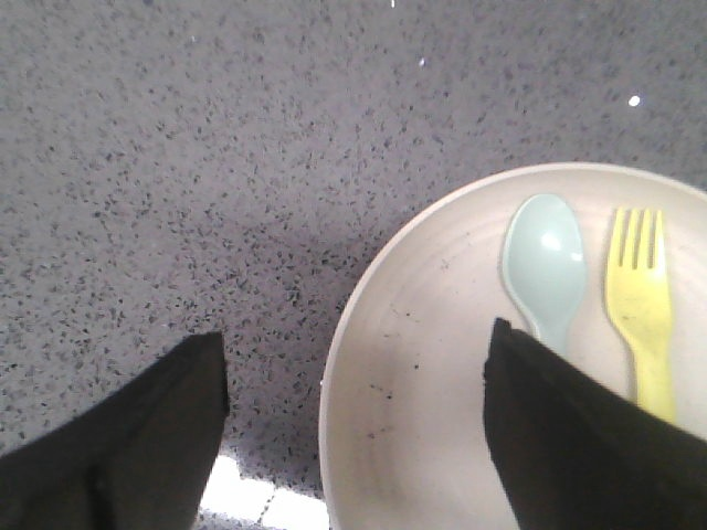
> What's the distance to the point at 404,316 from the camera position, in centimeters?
22.4
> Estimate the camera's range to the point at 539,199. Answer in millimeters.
227
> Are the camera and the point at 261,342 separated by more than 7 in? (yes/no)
yes
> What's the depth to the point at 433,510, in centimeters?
20.3
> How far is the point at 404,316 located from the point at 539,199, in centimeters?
7.5
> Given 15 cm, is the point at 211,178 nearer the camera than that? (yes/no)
no
